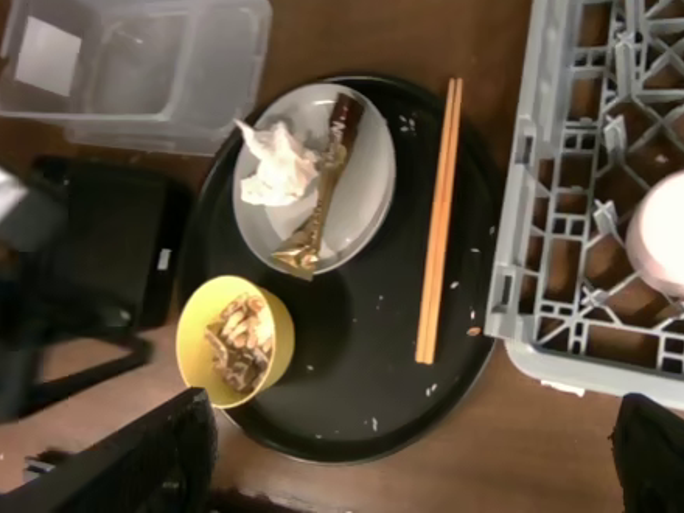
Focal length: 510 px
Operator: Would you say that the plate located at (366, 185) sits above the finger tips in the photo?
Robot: Yes.
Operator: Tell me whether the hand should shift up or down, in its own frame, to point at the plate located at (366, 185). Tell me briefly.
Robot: It's down in the gripper's frame.
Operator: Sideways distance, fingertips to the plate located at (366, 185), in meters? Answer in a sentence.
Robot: The arm's lateral step to align the jaws with the plate located at (366, 185) is 0.046 meters left.
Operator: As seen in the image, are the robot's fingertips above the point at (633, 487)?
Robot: Yes.
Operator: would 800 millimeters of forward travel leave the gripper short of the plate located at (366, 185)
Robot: No
